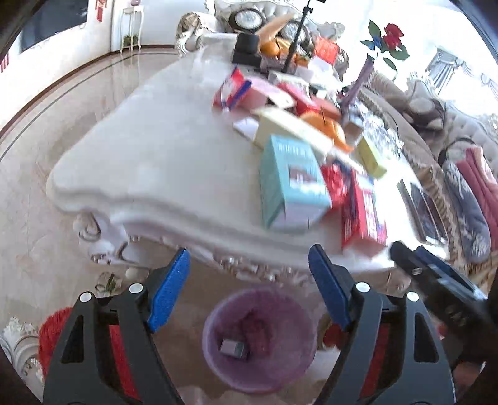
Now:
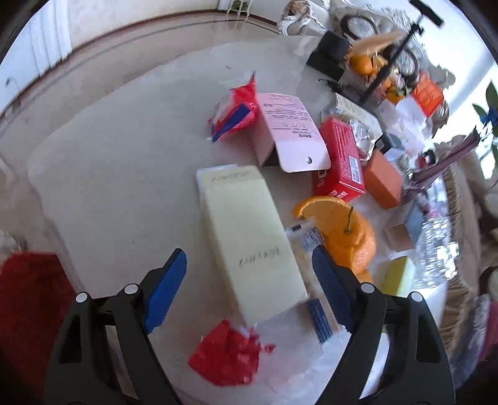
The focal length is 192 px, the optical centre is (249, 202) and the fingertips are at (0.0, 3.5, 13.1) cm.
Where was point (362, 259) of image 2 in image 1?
[340, 135]
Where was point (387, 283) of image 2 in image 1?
[363, 155]
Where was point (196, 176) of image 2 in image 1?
[232, 127]
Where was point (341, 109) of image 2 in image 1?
[280, 78]
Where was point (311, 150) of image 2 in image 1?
[285, 97]
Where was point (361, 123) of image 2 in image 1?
[295, 82]
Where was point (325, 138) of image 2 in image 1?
[285, 91]
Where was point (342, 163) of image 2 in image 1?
[302, 99]
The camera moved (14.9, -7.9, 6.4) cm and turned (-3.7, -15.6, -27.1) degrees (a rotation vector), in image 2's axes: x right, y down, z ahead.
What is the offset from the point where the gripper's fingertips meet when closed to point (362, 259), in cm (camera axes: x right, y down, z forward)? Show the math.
In image 1: (340, 135)
Lens distortion: too large to triangulate
Depth ≈ 14.5 cm
Right of the camera ≈ 10.2 cm
Down from the camera ≈ 5.0 cm
From the fingertips = (right, down, depth) - fingertips = (10.2, 5.0, 14.5) - (0.0, 3.5, 13.1) = (10.2, 1.5, 1.4) cm
Between the fingers? no
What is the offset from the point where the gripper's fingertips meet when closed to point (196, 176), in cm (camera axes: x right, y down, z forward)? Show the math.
In image 1: (232, 127)
Lens distortion: small
With the camera's turn undone = (232, 127) rotated by (3.7, 15.6, 27.1) degrees = (325, 123)
Shift in x = 325 - 196 = 129 px
Pixels from centre = 325 - 249 = 76 px
Depth = (focal length * move right - pixels from centre * move ahead) / shift = (192 * 14.9 - 76 * 6.4) / 129 = (2860.8 - 486.4) / 129 = 2374.4 / 129 = 18.4 cm
Right of the camera ≈ -5.2 cm
Down from the camera ≈ -2.6 cm
From the fingertips = (right, down, depth) - fingertips = (-5.2, -2.6, 18.4) - (0.0, 3.5, 13.1) = (-5.2, -6.1, 5.3) cm
Between the fingers? no
